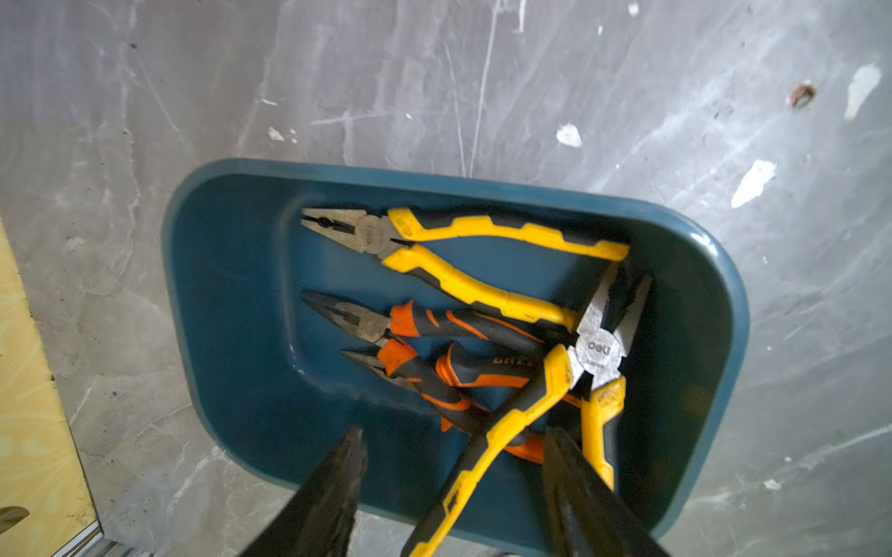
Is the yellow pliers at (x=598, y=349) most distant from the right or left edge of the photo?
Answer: left
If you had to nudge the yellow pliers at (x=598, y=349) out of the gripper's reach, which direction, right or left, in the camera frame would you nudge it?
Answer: right
